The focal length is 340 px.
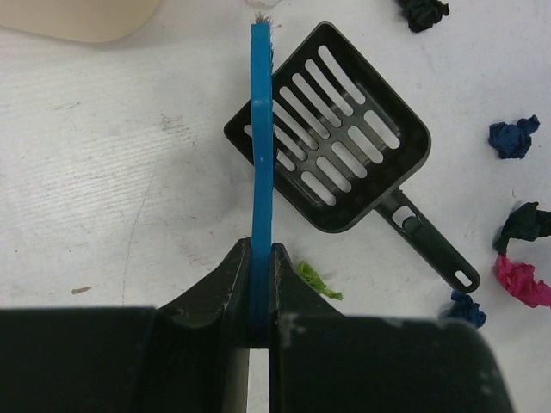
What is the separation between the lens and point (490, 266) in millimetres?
322

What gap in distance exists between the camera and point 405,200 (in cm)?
28.0

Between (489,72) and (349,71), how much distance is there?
5.59 inches

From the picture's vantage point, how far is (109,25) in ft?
0.70

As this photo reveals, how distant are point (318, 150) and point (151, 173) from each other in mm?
123

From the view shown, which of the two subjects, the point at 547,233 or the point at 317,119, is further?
the point at 547,233

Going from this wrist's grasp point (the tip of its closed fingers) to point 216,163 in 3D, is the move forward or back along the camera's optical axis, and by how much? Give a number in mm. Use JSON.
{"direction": "forward", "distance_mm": 95}

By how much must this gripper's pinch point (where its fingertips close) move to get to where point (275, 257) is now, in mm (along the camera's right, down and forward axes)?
(6, 0, -27)

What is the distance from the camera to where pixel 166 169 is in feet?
0.78

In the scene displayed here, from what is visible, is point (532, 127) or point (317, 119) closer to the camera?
point (317, 119)

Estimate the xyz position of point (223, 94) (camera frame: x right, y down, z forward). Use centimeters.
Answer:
(-3.6, -8.3, 24.1)

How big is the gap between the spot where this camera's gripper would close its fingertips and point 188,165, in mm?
117

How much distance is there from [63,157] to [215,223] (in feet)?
0.36

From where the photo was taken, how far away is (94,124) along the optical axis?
0.726 feet

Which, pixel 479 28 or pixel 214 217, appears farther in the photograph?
pixel 479 28

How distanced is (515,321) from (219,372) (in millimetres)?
380

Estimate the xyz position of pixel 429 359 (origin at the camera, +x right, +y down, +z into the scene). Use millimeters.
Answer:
(15, 15, 33)

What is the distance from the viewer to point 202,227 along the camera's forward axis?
247 mm

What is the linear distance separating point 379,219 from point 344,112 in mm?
93

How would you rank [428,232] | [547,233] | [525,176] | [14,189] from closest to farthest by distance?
[14,189] → [428,232] → [547,233] → [525,176]

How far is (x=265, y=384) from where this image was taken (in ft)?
0.90

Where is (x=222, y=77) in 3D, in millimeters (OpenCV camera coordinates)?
(-36, -95, 239)

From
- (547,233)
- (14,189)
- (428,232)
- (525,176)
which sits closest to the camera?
(14,189)

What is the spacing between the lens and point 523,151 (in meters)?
0.29

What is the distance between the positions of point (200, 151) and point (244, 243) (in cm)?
12.2

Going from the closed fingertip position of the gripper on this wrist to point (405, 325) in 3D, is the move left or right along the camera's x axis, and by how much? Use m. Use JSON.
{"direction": "right", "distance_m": 0.019}

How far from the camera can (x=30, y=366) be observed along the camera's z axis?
32mm
